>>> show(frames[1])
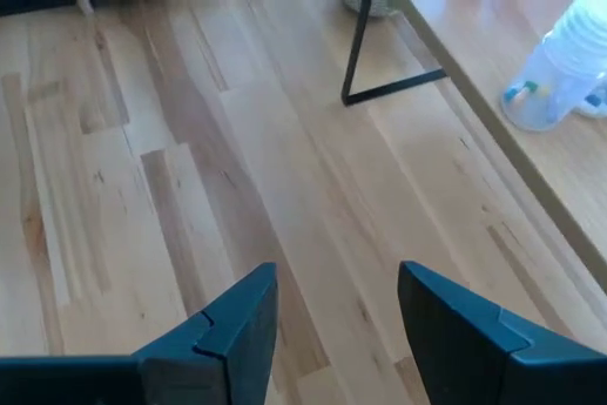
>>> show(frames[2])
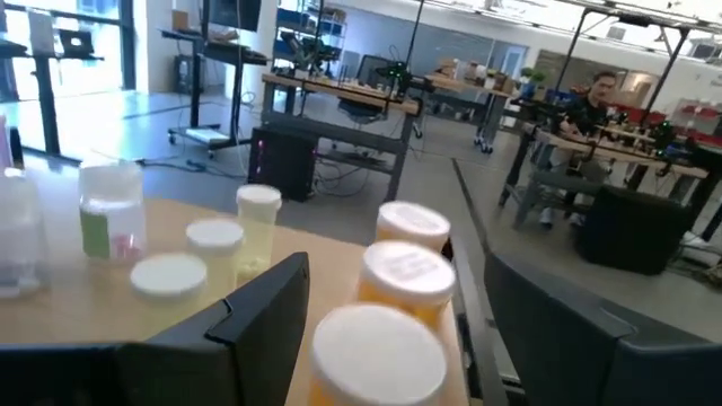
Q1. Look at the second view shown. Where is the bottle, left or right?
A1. left

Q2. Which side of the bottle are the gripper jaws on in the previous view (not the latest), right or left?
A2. left

